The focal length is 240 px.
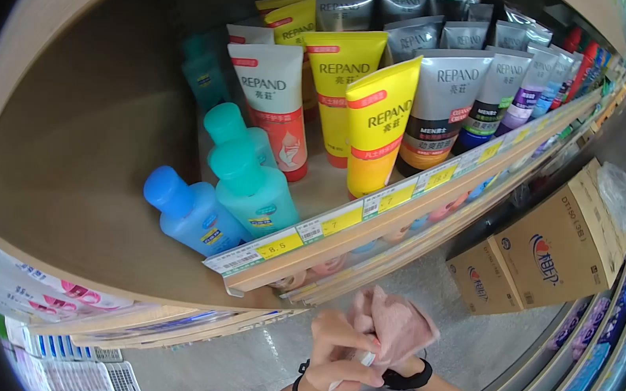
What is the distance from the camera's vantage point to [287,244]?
0.196 metres

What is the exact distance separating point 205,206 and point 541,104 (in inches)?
16.15

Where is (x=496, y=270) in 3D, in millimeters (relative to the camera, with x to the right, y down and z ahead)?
(885, 384, 889)

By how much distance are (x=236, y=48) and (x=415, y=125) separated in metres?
0.143

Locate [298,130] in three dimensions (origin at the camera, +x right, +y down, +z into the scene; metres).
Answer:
(-0.012, -0.049, 0.181)

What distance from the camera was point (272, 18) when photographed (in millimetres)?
161

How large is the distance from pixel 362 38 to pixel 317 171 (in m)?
0.138

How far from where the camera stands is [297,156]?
0.205m

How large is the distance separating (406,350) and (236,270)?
0.716ft

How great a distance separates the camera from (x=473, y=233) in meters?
1.527

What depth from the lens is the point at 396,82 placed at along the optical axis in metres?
0.113

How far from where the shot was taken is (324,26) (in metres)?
0.226

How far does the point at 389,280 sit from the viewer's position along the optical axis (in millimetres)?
1379

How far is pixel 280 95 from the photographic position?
146mm

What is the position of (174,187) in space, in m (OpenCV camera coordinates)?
(-0.075, -0.004, 0.115)

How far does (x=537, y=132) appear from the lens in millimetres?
231
